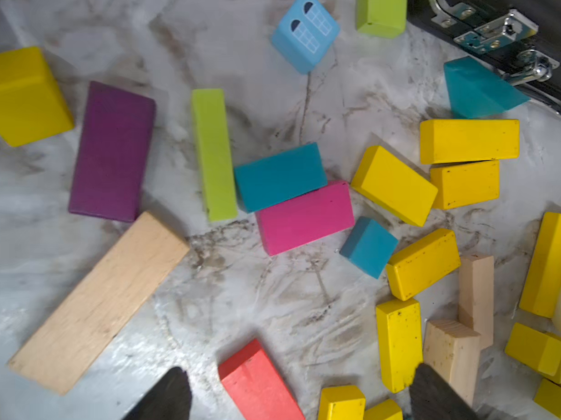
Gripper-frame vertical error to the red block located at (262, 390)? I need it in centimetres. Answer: 8.9 cm down
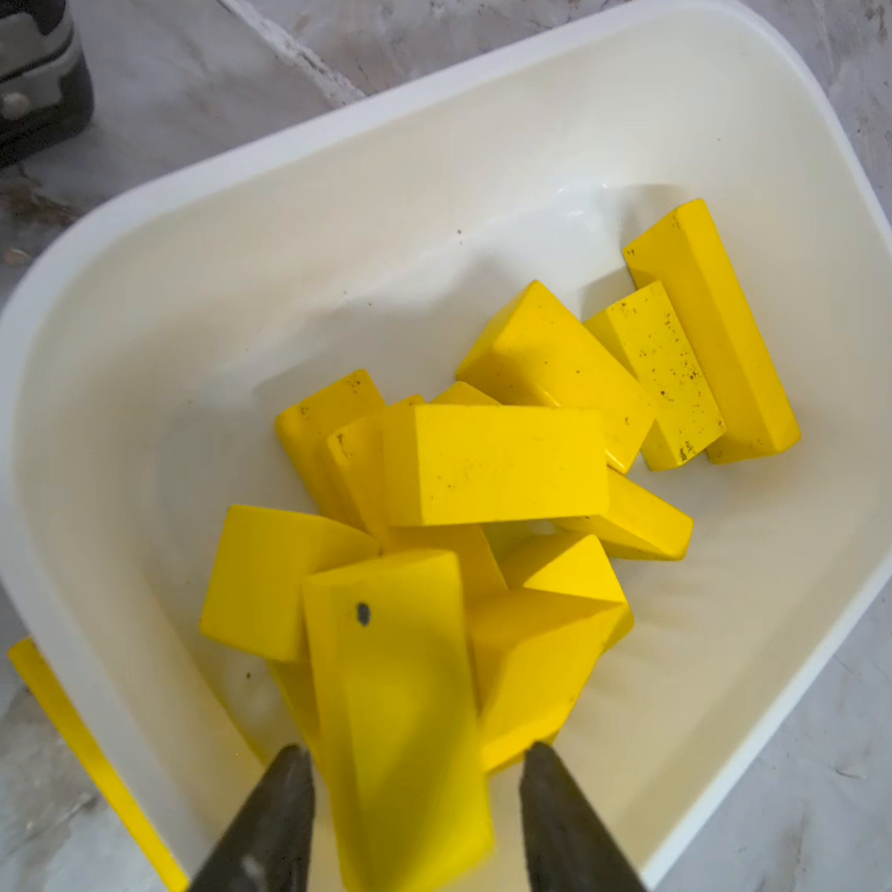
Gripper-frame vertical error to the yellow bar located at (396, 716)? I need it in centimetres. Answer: 0.5 cm up
